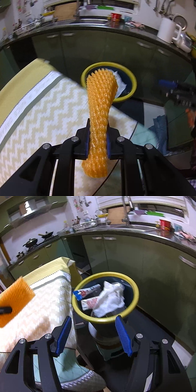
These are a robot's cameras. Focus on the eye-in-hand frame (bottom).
### Depth to the spot at pixel column 128, row 302, please. Report lengths in cm.
36.0 centimetres

### Guess how far the white cloth at column 111, row 299 is from the lens. Report lengths in cm.
30.8 centimetres

### Give me the range from the camera to the spot at pixel column 57, row 227. Report lengths in cm.
178.3 centimetres

### I want to know how far the spot at pixel column 141, row 264 is from the camera. Report lengths in cm.
59.8 centimetres

### Any idea how far the spot at pixel column 117, row 282 is from the white cloth at column 111, row 299? Report lengths in cm.
12.1 centimetres

